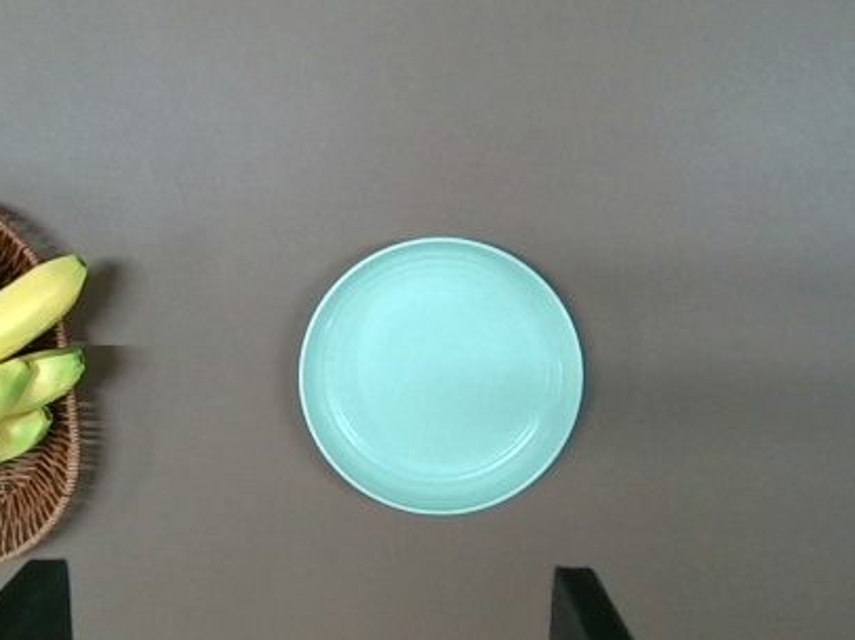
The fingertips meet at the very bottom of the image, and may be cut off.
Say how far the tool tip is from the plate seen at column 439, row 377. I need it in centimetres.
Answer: It's 43.4 centimeters.
